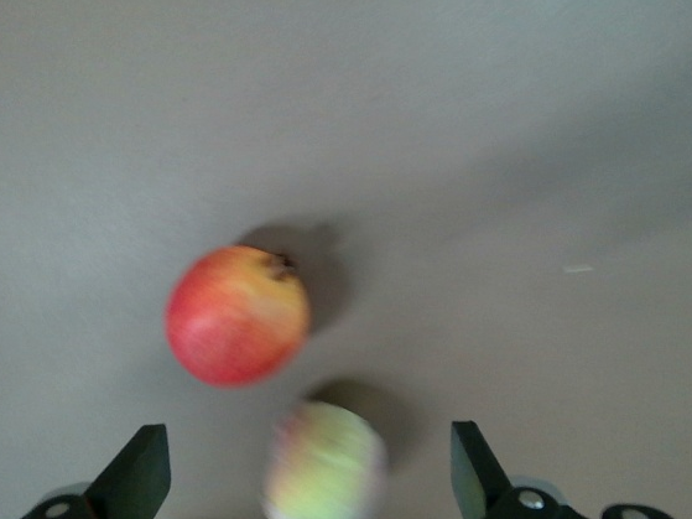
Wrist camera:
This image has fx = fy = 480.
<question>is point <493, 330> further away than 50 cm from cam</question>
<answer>no</answer>
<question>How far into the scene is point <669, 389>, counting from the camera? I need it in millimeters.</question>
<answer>about 293 mm</answer>
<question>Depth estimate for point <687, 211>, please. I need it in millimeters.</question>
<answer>about 262 mm</answer>
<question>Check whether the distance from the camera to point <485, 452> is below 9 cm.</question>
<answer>no</answer>
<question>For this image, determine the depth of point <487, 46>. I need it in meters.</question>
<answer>about 0.250 m</answer>
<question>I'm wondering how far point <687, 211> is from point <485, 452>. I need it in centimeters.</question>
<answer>about 21.7 cm</answer>
